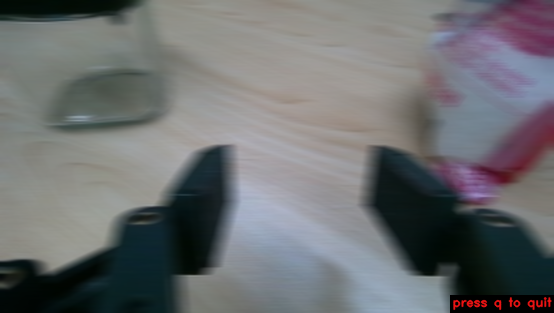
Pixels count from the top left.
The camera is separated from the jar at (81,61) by 14 cm.
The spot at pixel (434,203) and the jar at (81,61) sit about 16 cm from each other.
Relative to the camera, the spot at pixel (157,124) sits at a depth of 18 cm.
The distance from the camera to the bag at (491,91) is 13 cm.
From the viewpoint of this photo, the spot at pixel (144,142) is 16 cm away.
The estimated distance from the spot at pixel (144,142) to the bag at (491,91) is 18 cm.
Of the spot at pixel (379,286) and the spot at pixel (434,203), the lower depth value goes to the spot at pixel (434,203).
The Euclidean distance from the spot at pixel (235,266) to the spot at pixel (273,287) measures 2 cm.
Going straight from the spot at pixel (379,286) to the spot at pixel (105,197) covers 13 cm.
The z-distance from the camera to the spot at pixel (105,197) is 14 cm.
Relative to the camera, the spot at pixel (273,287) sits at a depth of 11 cm.
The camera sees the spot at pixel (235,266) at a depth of 12 cm.
